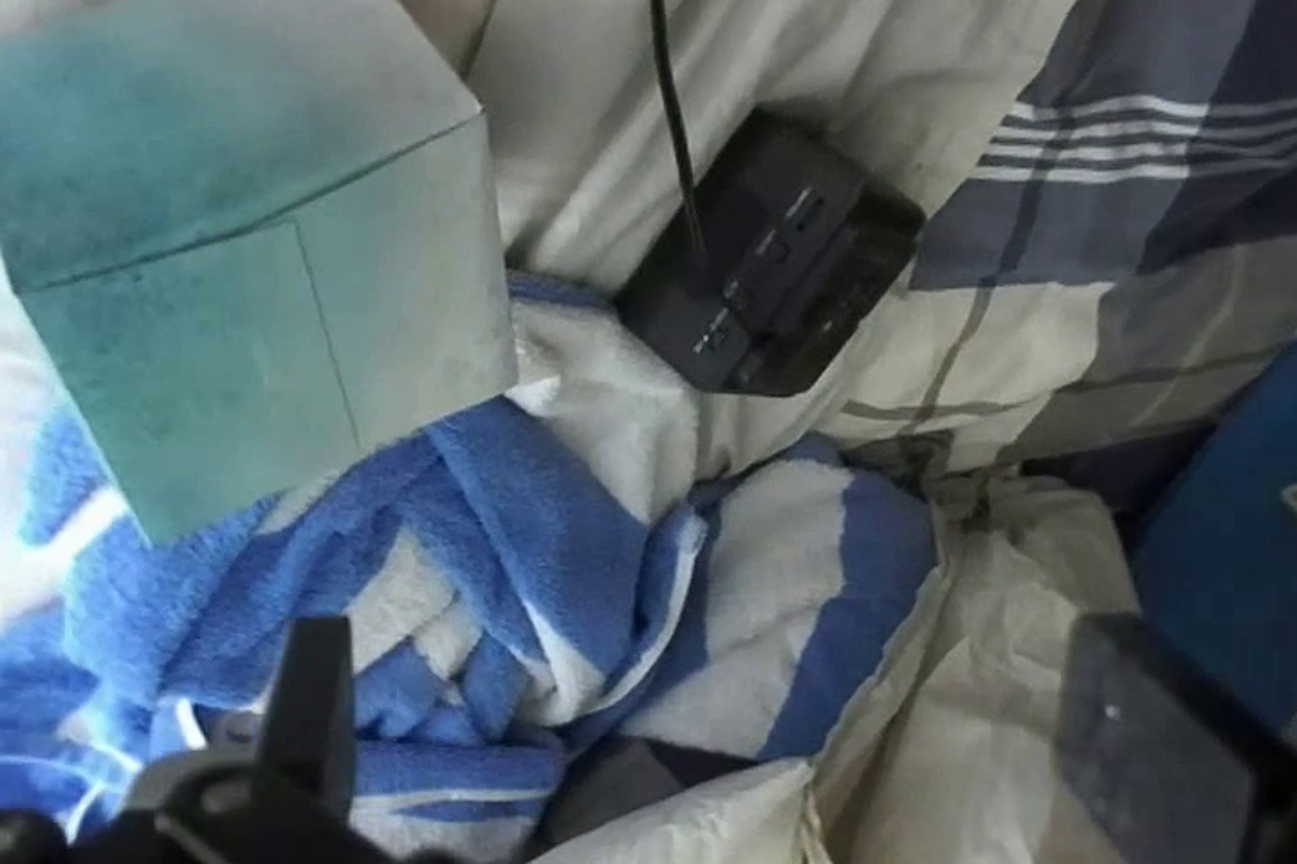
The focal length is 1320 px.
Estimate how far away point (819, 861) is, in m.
0.56
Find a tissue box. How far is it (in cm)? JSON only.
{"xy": [226, 136], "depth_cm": 33.3}
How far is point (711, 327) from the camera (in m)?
0.50
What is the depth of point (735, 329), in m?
0.49
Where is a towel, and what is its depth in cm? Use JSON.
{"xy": [587, 601], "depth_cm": 58.4}
